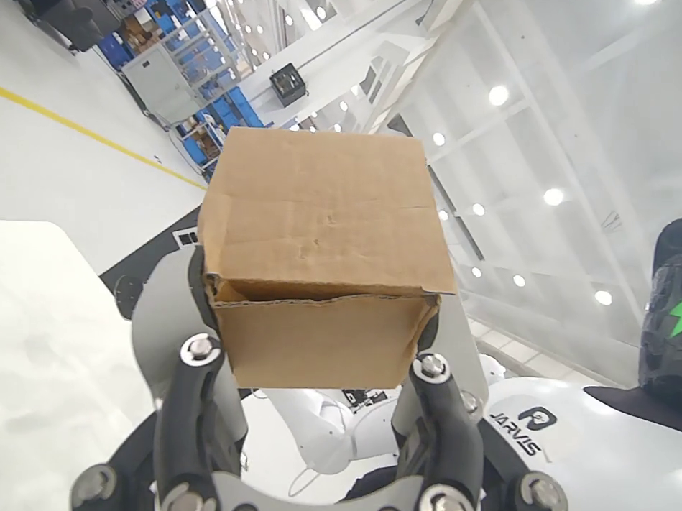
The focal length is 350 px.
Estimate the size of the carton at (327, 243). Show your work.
True span: about 10.2 cm
Endpoints: (327, 132), (327, 387)
Span in pixels = 387 - 132 = 255 px
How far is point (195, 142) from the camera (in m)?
7.16
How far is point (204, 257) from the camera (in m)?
0.10
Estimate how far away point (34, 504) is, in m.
0.38
